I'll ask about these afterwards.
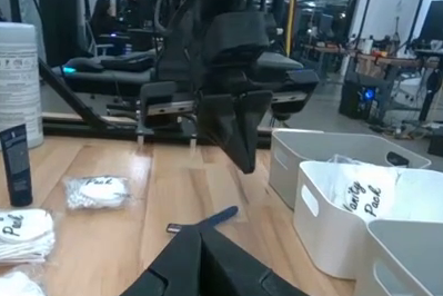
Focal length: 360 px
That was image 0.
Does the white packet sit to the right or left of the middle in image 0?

Left.

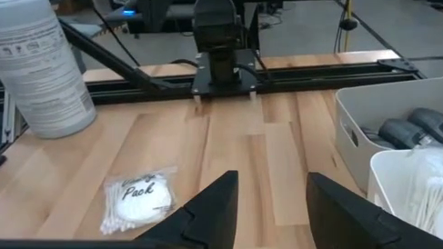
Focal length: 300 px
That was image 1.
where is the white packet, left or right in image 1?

Left.

